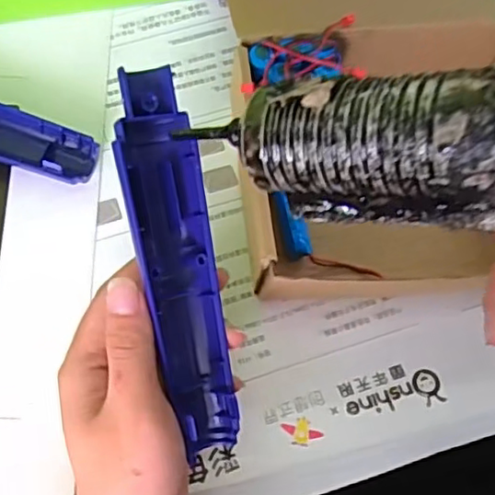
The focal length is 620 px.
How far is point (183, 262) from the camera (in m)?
0.255
